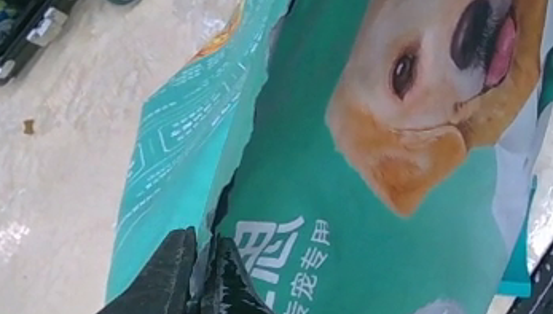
**Question:** Need the farther of the surface at (279, 294) and the surface at (23, 61) from the camera.
**Answer:** Looks like the surface at (23, 61).

**Question:** does the surface at (201, 233) sit further than 0.3 metres away from the lens
(Y/N)
**Answer:** N.

**Question:** Straight-line distance, the surface at (201, 233) to the surface at (56, 83)?
**Answer:** Roughly 0.383 metres.

**Question:** distance camera the surface at (56, 83)
**Answer:** It's about 0.487 metres away.

**Question:** depth from camera for the surface at (340, 239)
**Answer:** Maybe 0.195 metres.

**Question:** I'm wondering how far the surface at (263, 185) is from the surface at (279, 294).
**Answer:** Around 0.031 metres.

